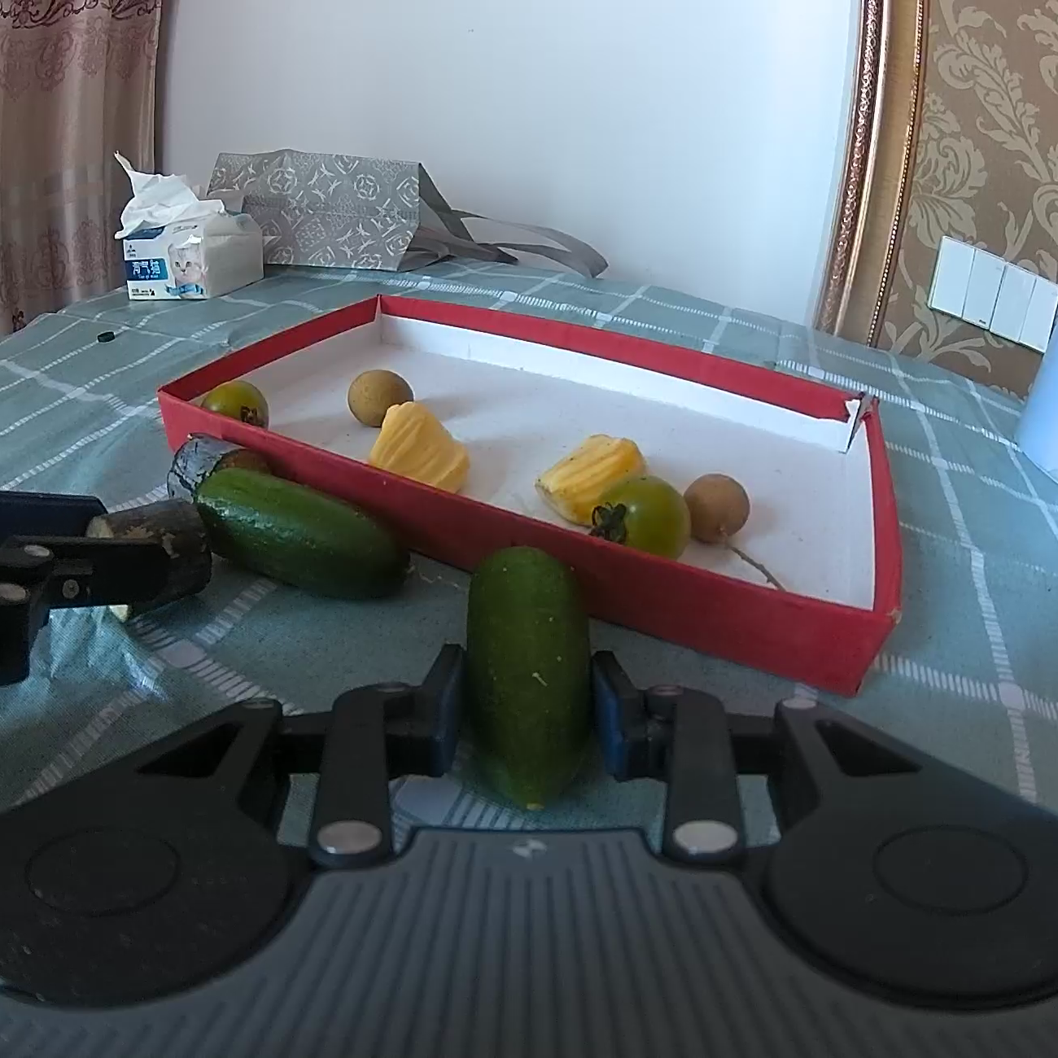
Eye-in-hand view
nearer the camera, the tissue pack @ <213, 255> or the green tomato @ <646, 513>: The green tomato.
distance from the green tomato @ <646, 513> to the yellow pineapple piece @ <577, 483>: 0.037 m.
